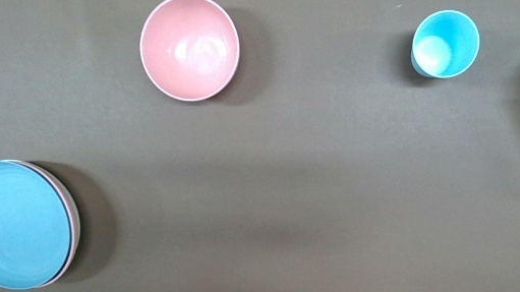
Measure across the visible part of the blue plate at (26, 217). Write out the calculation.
Physical span ≈ 18.8 cm
Edge pixels: (27, 167), (27, 288)
Span in pixels = 288 − 167 = 121 px
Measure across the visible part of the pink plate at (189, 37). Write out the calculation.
Physical span ≈ 13.2 cm
Edge pixels: (140, 47), (238, 47)
Span in pixels = 238 − 140 = 98 px
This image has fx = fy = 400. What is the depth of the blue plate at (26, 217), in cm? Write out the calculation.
Depth = focal length × physical span / span in pixels = 400 × 18.8 / 121 = 62.1 cm
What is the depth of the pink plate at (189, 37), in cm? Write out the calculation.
Depth = focal length × physical span / span in pixels = 400 × 13.2 / 98 = 53.9 cm
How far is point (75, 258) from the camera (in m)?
0.64
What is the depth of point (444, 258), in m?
0.59
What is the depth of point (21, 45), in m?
0.59
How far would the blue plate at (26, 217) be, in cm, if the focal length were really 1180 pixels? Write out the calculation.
Depth = focal length × physical span / span in pixels = 1180 × 18.8 / 121 = 183.3 cm
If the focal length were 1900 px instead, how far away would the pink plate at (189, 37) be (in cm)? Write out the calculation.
Depth = focal length × physical span / span in pixels = 1900 × 13.2 / 98 = 255.9 cm
